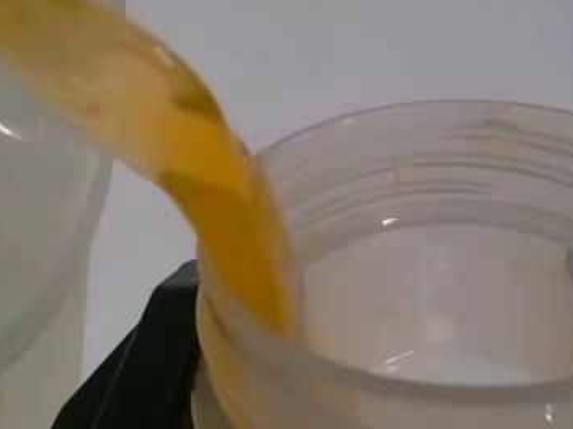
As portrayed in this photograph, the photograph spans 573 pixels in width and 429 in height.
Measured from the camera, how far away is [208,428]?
0.221 feet

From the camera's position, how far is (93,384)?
2.67 inches

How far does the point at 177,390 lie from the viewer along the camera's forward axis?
0.07 m

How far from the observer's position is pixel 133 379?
0.07 metres
